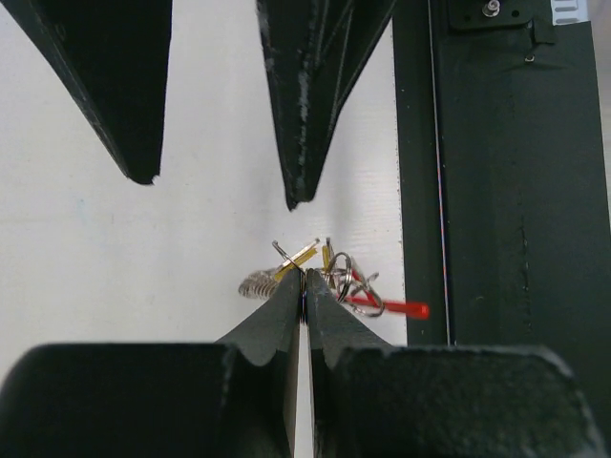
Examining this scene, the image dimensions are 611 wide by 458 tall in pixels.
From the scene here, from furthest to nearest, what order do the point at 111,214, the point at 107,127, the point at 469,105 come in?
the point at 111,214, the point at 469,105, the point at 107,127

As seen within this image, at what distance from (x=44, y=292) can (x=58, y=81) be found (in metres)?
0.209

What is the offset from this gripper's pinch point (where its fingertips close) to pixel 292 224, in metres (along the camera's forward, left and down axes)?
(0.186, 0.012, -0.026)

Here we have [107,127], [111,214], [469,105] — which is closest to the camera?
[107,127]

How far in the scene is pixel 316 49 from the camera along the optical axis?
3.20 inches

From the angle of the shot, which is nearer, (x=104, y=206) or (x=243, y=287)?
(x=243, y=287)

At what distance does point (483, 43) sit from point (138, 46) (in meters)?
0.321

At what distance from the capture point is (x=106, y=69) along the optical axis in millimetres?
104

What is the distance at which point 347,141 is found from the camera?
1.107 feet

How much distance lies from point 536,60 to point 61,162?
1.475 feet

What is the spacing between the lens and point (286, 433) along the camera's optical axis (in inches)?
3.03

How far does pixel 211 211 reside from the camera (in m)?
0.344

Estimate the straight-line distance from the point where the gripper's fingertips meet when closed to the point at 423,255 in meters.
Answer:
0.206

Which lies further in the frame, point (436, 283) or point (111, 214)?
point (111, 214)

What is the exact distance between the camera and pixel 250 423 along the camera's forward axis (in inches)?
2.01

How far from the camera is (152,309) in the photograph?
341 mm

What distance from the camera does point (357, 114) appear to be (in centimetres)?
33.8

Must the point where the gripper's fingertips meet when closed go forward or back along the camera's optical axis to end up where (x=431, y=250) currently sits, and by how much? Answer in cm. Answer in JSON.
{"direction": "forward", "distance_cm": 17.7}

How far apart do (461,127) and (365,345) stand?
0.303 m

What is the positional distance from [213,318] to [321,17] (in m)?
0.298

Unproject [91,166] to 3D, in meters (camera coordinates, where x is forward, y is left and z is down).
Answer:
(0.359, 0.209, -0.066)

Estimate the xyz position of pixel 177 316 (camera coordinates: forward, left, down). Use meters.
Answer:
(0.339, 0.118, 0.074)

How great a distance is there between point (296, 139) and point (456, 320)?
271mm

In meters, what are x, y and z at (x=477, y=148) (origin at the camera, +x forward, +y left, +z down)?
(0.324, -0.148, -0.075)

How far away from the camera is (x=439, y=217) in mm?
330

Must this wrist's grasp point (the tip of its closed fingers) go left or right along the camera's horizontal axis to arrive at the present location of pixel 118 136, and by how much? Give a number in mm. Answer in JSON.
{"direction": "left", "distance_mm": 55}

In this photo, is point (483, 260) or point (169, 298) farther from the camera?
point (169, 298)
